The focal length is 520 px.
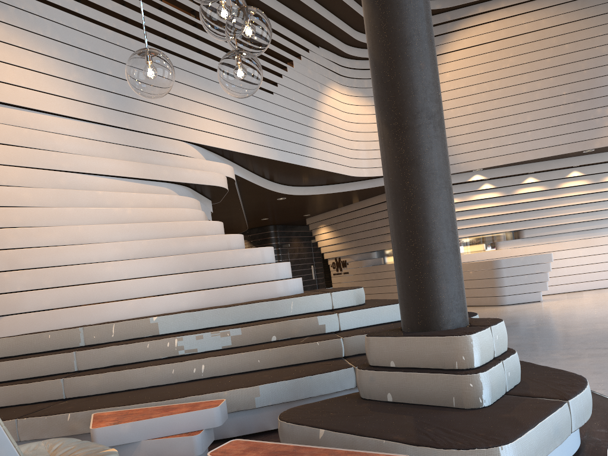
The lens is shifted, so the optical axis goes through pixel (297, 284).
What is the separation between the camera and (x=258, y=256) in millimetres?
5329

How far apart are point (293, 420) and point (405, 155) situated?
1544 millimetres

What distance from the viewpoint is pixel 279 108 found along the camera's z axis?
8222mm

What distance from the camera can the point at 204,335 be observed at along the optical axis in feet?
14.4

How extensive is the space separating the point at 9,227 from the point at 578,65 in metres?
9.78

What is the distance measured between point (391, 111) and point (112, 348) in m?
2.85

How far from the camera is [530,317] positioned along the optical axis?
8069 mm

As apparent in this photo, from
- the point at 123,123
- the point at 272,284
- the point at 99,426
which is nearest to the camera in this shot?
the point at 99,426

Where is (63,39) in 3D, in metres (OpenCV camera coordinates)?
(-2.25, -2.36, 5.03)

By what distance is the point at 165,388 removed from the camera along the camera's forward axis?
4005mm

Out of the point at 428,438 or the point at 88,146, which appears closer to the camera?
the point at 428,438

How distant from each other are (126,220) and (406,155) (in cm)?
324

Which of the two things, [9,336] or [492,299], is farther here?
[492,299]

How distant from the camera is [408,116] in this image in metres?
2.83

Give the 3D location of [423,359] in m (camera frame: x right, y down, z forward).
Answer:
(0.66, 0.39, 2.73)

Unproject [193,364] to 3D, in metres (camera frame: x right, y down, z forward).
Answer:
(-0.82, 0.63, 4.14)

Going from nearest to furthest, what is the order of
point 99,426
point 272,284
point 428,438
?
point 428,438 → point 99,426 → point 272,284

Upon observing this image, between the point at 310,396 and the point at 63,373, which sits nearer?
the point at 310,396

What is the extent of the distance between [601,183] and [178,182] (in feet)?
28.7

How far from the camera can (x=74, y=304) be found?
4.50 meters

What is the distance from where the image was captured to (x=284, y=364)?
4.25 m

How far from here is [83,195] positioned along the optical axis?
4934mm

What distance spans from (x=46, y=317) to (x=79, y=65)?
8.41 feet
